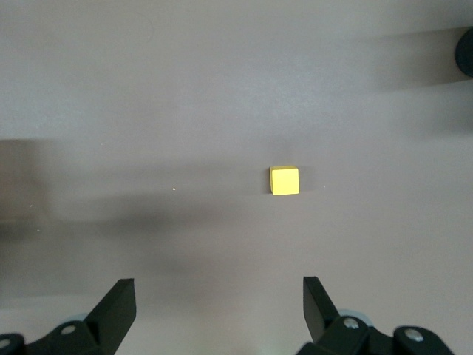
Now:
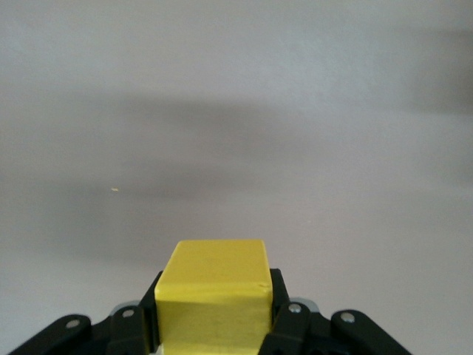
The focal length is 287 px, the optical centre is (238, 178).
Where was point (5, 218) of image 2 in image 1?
[88, 230]
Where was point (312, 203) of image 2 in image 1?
[324, 171]
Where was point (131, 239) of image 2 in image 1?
[191, 228]
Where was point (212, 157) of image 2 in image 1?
[245, 150]
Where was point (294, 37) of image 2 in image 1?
[289, 57]
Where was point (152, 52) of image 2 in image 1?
[192, 83]
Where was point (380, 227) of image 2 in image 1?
[378, 180]
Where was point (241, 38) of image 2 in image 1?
[253, 64]
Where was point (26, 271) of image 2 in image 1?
[107, 273]
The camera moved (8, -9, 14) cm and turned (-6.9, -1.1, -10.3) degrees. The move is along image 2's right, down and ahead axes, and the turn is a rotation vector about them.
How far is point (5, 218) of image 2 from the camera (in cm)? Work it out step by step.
Match in image 1: (88, 230)
Lens distortion: small
Corrected for the turn = (88, 230) rotated by (6.9, 1.1, 10.3) degrees = (93, 168)
Parallax in x = 93 - 5 = 88 px
Pixels from centre = 93 - 238 = -145 px
Depth = (focal length * move right - pixels from centre * move ahead) / parallax = (287 * 8 - (-145) * 14) / 88 = (2296 - (-2030)) / 88 = 4326 / 88 = 49.2 cm
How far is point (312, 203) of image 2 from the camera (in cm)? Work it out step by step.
Match in image 1: (324, 171)
Lens distortion: small
Corrected for the turn = (324, 171) rotated by (6.9, 1.1, 10.3) degrees = (334, 152)
Parallax in y = 152 - 203 = -51 px
Pixels from centre = 152 - 178 = -26 px
Depth = (focal length * move down - pixels from centre * move ahead) / parallax = (287 * (-9) - (-26) * 14) / (-51) = (-2583 - (-364)) / (-51) = -2219 / (-51) = 43.5 cm
